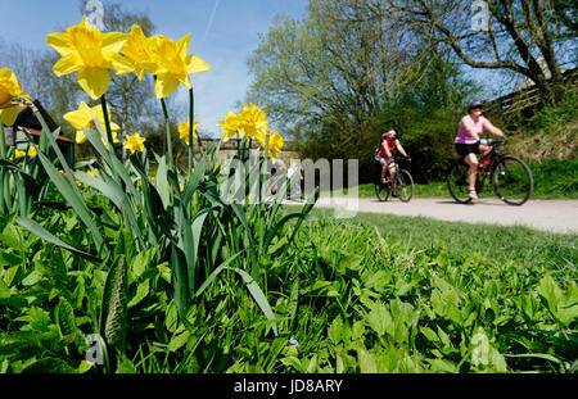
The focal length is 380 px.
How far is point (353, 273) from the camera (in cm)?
56.9
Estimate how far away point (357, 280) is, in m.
0.575
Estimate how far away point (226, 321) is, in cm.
45.4
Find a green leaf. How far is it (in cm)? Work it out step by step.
Position in the image: (116, 305)
Endpoints: (114, 347), (121, 257)
Size in the image = sqrt((121 - 114)^2 + (347 - 257)^2) = 90 px
Physical size: about 9.2 cm
Depth = focal length * physical size / size in the image = 380 * 9.2 / 90 = 38.8 cm
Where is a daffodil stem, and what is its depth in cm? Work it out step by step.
Position in the image: (261, 196)
Endpoints: (260, 254), (267, 132)
Size in the image = sqrt((267 - 260)^2 + (254 - 132)^2) = 122 px
Physical size: about 19.9 cm
Depth = focal length * physical size / size in the image = 380 * 19.9 / 122 = 62.0 cm
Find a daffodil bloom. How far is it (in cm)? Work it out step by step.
Position in the image: (89, 55)
Endpoints: (49, 33), (127, 72)
Size in the image = sqrt((127 - 49)^2 + (72 - 33)^2) = 87 px
Physical size: about 9.4 cm
Depth = focal length * physical size / size in the image = 380 * 9.4 / 87 = 41.1 cm
